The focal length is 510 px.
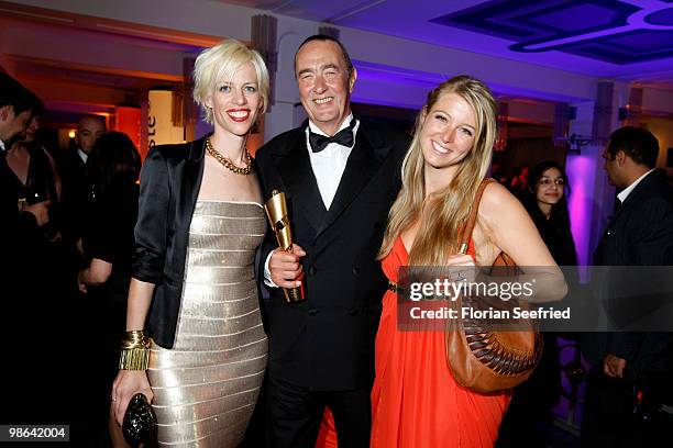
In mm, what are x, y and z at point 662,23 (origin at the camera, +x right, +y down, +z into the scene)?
(4340, -2672, 6730)

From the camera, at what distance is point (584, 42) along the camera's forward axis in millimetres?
7809

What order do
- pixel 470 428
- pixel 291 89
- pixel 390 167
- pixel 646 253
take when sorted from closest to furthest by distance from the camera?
pixel 470 428 < pixel 390 167 < pixel 646 253 < pixel 291 89

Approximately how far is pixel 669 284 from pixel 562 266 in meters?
0.87

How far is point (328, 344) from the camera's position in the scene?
2117mm

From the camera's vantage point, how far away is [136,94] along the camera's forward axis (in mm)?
13078

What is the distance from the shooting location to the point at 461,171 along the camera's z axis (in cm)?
204

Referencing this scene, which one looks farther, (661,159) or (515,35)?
(661,159)

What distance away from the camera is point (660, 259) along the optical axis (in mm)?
3111

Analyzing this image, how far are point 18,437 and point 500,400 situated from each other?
3163 mm

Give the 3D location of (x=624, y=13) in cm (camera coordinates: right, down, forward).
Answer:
(364, -267, 640)

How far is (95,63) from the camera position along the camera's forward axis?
8.55 metres

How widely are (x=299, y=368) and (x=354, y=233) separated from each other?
0.62m

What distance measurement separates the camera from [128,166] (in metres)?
3.61

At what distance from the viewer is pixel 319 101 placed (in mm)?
2314

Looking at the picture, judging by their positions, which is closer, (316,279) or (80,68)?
(316,279)

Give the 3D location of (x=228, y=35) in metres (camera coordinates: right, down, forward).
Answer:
(-1.37, -2.39, 6.41)

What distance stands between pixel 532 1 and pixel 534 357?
5.62 m

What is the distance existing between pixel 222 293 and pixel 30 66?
35.9 ft

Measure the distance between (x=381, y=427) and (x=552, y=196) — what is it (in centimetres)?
316

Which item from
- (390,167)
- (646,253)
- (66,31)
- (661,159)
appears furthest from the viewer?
(661,159)

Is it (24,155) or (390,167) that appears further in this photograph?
(24,155)

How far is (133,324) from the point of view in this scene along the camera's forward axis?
1.89 m
